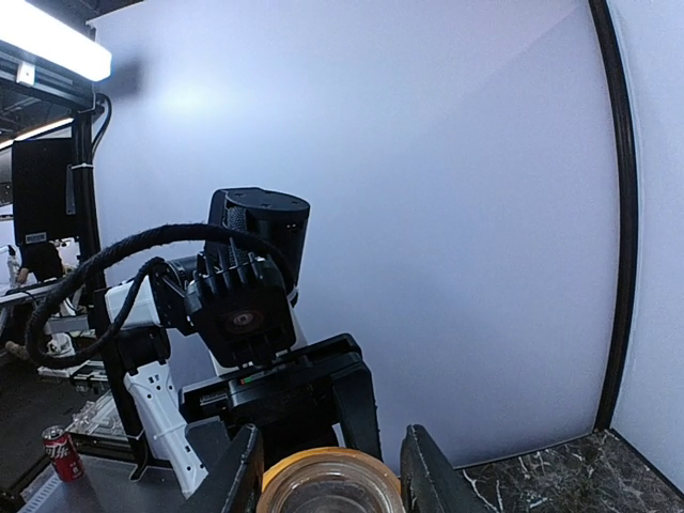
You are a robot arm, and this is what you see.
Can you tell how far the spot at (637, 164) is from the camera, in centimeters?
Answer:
52.3 cm from the camera.
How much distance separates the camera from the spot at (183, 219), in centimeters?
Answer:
56.5 cm or so.
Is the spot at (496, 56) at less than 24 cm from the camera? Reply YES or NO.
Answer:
NO.
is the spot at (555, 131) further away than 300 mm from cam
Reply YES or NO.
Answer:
YES.
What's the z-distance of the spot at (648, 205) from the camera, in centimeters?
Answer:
About 51.0 cm.
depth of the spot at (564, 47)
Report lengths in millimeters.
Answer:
The depth is 521 mm.
